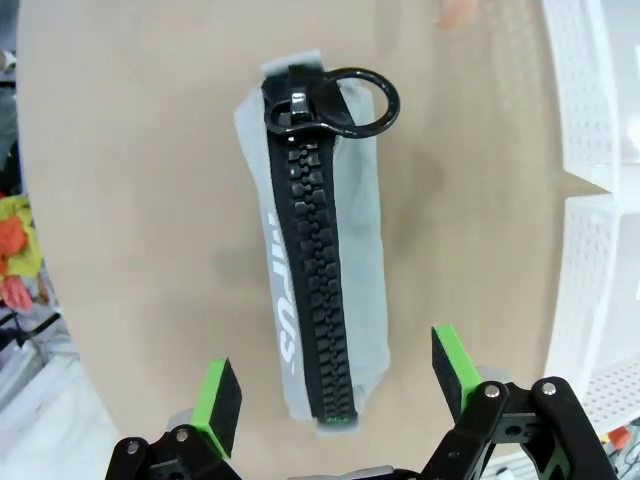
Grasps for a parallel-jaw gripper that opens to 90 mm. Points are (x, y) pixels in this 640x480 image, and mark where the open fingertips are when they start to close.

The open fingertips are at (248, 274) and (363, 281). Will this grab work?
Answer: Yes

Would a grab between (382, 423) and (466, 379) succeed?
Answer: No

